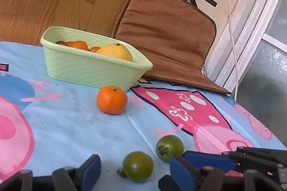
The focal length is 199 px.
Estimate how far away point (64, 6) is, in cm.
40.0
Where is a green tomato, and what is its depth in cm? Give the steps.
Position in the image: (138, 166)
Opposite edges: (123, 159), (151, 174)
Span in the image = sqrt((151 - 123)**2 + (174 - 159)**2) = 32 px
Real span ~ 2.7 cm
Depth = focal length * real span / span in the image = 199 * 2.7 / 32 = 16.8 cm
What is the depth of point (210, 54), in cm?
73.7
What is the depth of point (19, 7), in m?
0.34
